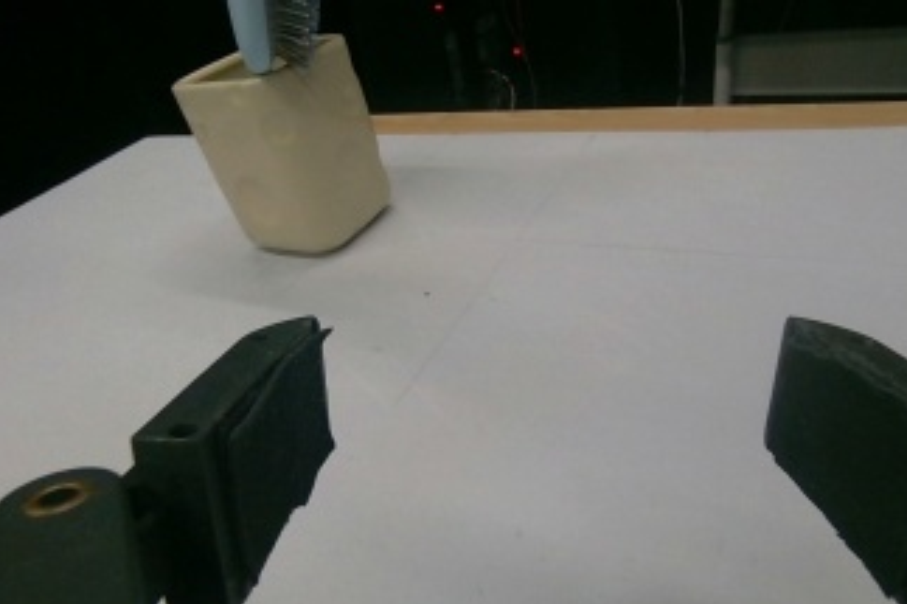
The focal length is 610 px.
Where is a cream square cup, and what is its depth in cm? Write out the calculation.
Location: (282, 130)
Edges: (262, 77), (320, 251)
Apparent size = √((320 - 262)² + (251 - 77)²) = 183 px
Physical size ≈ 9.9 cm
Depth = focal length · physical size / apparent size = 610 · 9.9 / 183 = 33.0 cm
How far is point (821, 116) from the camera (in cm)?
44.1
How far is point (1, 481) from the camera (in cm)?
27.0
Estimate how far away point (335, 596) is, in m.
0.197
